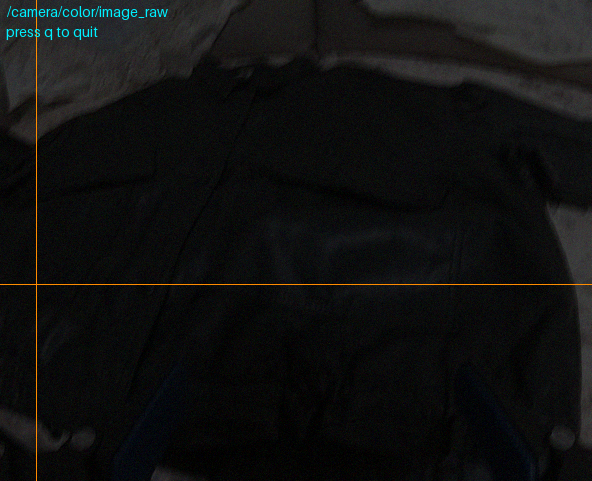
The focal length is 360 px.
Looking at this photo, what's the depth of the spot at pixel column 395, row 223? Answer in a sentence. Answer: The spot at pixel column 395, row 223 sits about 8.8 inches away.
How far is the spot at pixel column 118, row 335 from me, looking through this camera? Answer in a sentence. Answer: Its depth is about 8.1 inches.
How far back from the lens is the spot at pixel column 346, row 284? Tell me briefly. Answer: Somewhere near 8.2 inches.
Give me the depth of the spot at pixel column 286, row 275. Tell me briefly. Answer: Around 8.3 inches.
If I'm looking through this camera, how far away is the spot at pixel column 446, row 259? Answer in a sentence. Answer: Its depth is about 8.2 inches.
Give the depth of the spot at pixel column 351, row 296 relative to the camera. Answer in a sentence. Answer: It's roughly 8.1 inches from the lens.
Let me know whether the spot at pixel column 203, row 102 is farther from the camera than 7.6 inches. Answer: yes
